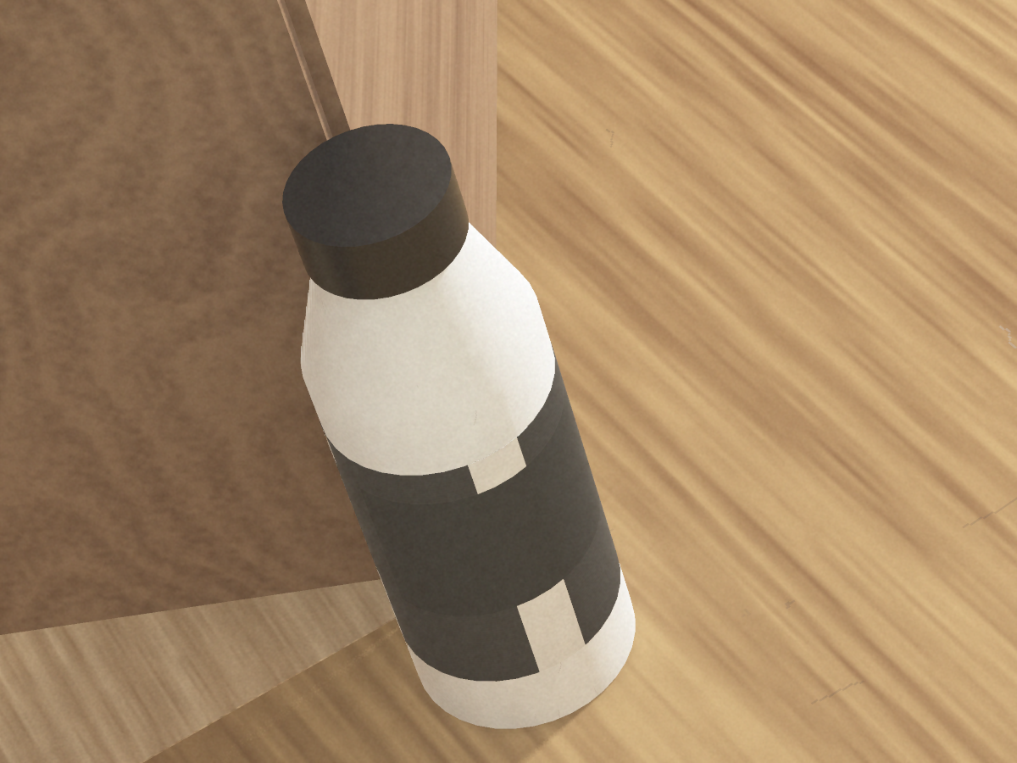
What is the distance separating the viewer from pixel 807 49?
2.622ft

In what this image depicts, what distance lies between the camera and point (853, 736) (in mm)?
666

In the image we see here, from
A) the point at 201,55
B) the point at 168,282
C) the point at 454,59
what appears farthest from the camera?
the point at 454,59

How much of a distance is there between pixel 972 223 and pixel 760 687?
12.7cm

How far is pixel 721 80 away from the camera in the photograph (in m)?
0.80

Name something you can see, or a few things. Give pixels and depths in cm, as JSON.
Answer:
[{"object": "bottle", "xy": [453, 435], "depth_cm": 62.5}]

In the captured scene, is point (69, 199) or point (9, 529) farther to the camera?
point (9, 529)

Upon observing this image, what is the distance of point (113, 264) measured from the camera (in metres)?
0.65

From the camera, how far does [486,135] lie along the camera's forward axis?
78.7 cm

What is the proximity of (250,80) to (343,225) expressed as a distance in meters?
0.04

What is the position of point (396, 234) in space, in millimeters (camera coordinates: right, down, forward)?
(-19, -25, 600)

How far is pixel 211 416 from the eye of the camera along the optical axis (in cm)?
68.4

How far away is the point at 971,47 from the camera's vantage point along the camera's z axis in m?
0.79

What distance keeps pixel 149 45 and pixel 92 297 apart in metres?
0.06

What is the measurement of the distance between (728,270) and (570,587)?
11.7 cm

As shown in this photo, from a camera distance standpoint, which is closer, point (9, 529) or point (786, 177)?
point (9, 529)

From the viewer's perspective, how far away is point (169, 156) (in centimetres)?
63.4

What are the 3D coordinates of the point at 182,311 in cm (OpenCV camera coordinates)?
(-6.1, -1.3, 66.3)
